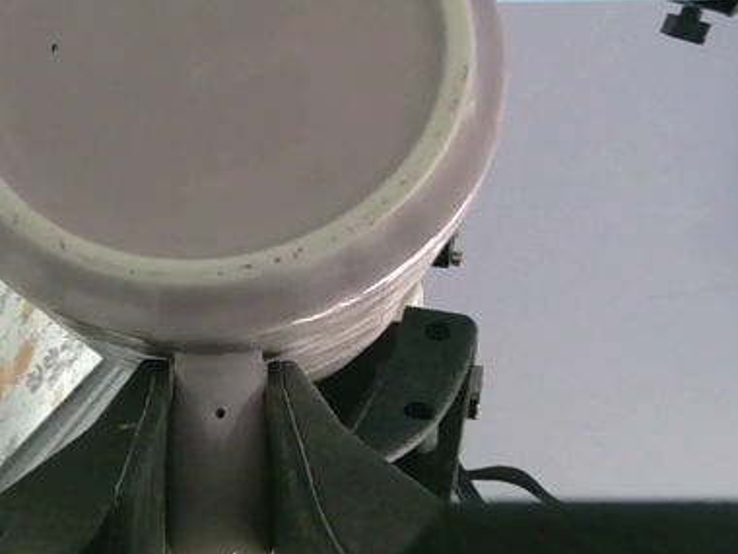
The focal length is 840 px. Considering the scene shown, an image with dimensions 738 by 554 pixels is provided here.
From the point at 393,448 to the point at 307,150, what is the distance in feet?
0.341

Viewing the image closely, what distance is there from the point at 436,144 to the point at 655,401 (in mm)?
656

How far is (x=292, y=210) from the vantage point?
11.0 centimetres

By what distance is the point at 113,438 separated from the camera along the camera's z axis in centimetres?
9.8

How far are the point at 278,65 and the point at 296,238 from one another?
2.5 cm

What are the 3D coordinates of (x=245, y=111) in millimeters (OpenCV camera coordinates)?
(-17, -23, 113)

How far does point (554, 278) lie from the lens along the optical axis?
2.272 ft

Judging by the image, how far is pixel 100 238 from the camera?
106 mm

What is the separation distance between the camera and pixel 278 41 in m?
0.116

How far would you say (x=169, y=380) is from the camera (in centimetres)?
12.3

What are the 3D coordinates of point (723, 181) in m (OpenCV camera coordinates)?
(0.257, -0.071, 0.660)

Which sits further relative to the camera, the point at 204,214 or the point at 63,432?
the point at 63,432

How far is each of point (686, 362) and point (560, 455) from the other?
0.416 ft

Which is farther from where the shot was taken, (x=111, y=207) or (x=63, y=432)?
(x=63, y=432)

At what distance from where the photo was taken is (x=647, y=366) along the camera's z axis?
710mm

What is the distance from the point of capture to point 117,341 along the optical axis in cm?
11.4

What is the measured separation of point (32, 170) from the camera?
107mm

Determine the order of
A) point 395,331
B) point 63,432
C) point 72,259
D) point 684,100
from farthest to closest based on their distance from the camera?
1. point 684,100
2. point 63,432
3. point 395,331
4. point 72,259

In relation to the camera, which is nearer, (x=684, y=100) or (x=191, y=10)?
(x=191, y=10)

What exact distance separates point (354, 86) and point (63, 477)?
6.4cm

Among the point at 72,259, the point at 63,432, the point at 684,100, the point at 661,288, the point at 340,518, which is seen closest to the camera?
the point at 340,518

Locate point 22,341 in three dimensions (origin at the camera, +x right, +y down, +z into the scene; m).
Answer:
(-0.192, 0.036, 0.441)

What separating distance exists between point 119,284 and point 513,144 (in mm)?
582
